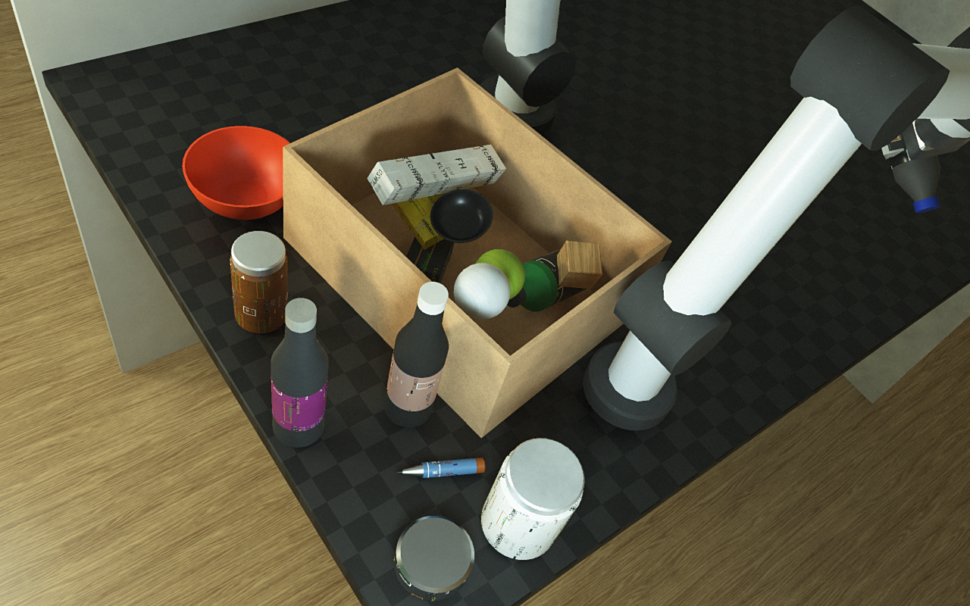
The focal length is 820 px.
quick check: the bowl at (237, 171) or the bottle at (418, 360) closer to cam? bottle
At what distance from the camera does the box at (435, 173) appear? Measure in centimetres. Digits only. 108
Looking at this photo, what's the depth of the spot at (731, 344)? Measure in centimetres. Digits only. 119
Is the spot at (523, 31) nearer than 200cm to the camera or not? Yes
